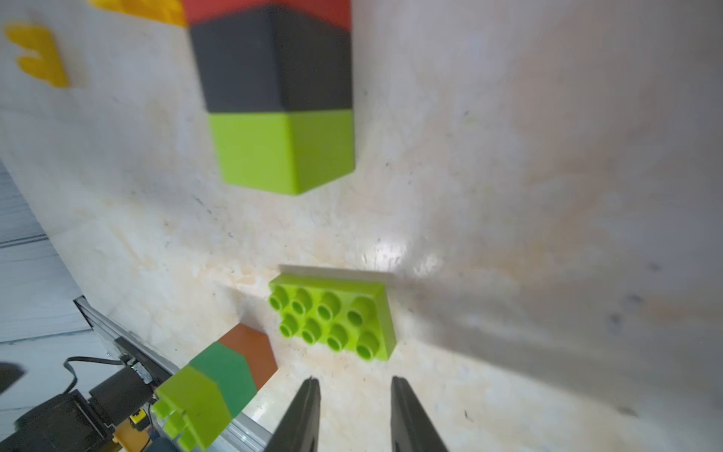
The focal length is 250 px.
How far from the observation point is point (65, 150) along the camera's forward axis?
0.236 m

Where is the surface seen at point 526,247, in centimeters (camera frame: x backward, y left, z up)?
(-7.2, -4.9, -0.2)

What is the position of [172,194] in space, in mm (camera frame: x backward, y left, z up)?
(-166, 121, 28)

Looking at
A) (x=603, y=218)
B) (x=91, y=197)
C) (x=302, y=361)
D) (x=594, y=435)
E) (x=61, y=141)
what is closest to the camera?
(x=603, y=218)

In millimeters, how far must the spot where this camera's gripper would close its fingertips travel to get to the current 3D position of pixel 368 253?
46

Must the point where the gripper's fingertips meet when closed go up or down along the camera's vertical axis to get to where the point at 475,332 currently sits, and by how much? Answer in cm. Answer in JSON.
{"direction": "up", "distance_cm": 1.9}

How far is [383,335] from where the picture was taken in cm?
10.5

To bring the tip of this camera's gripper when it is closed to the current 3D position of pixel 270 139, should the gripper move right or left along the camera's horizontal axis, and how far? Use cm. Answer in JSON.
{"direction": "left", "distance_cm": 2.3}

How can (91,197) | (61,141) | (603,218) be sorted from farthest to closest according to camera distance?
1. (91,197)
2. (61,141)
3. (603,218)

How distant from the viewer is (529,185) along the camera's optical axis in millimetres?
66

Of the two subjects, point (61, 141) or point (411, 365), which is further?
point (61, 141)

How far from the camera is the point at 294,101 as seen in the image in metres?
0.061

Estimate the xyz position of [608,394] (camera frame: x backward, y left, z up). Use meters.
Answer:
(-0.077, -0.077, -0.044)

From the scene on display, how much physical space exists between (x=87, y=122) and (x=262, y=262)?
0.588 feet

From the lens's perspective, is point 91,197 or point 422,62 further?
point 91,197

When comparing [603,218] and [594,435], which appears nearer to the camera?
[603,218]

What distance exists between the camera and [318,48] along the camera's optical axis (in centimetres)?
6.4

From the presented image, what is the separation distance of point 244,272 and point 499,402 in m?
0.146

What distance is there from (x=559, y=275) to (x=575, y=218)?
1.6 cm

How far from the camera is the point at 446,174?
0.075 m

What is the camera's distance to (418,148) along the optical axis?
76 millimetres

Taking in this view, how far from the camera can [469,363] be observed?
0.324ft

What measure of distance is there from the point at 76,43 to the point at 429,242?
233 mm

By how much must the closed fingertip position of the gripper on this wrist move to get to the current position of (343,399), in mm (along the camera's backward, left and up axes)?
(-63, 9, -42)

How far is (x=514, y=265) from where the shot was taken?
0.076 m

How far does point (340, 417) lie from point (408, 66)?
18.6cm
